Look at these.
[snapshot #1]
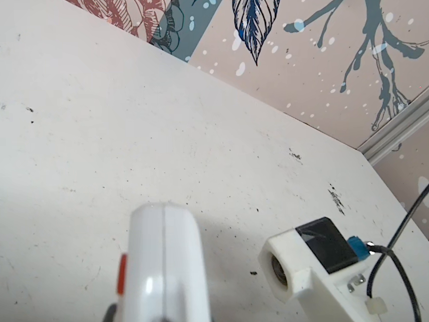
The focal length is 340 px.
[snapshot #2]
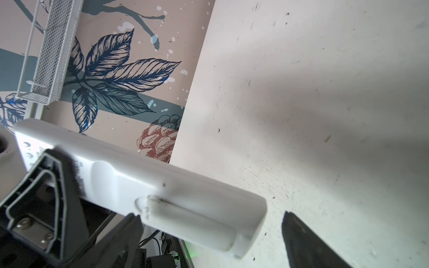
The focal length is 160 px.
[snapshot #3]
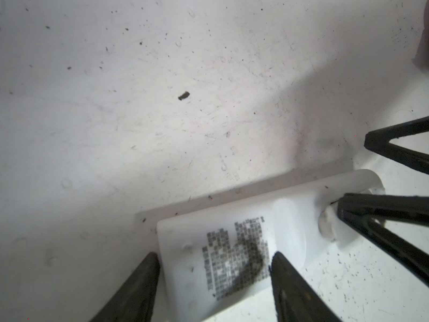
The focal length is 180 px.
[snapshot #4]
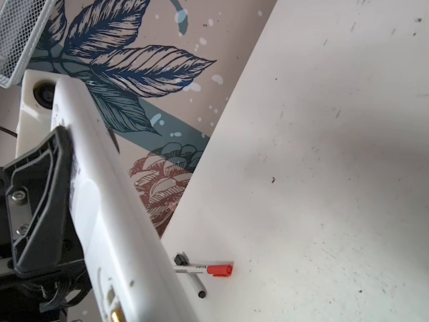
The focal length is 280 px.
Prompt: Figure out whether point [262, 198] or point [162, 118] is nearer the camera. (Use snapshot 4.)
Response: Point [262, 198].

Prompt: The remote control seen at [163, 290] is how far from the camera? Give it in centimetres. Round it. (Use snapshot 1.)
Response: Approx. 7 cm.

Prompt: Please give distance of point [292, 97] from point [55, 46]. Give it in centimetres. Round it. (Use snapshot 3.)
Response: Approx. 15 cm.

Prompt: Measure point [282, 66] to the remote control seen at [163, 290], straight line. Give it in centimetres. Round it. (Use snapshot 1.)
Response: Approx. 70 cm.

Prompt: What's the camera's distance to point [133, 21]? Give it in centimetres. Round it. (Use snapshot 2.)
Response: Approx. 47 cm.

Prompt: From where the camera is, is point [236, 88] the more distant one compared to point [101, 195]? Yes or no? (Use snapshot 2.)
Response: Yes.

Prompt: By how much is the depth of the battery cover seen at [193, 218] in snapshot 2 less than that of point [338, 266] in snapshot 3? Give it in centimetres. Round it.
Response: 5 cm.

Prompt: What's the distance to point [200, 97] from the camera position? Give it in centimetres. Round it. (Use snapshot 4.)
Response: Approx. 62 cm.

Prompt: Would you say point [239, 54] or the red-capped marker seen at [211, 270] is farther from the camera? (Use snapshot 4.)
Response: Point [239, 54].

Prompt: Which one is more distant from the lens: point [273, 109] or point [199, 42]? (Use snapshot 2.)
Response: Point [199, 42].

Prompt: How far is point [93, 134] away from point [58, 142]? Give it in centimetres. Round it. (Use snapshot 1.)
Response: Approx. 4 cm.

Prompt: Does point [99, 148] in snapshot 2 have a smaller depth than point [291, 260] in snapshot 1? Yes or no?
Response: Yes.

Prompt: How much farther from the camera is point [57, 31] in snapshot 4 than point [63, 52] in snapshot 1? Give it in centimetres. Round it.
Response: 13 cm.

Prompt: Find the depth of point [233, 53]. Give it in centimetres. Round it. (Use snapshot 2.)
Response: Approx. 35 cm.

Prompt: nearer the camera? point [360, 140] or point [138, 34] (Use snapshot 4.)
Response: Point [360, 140].

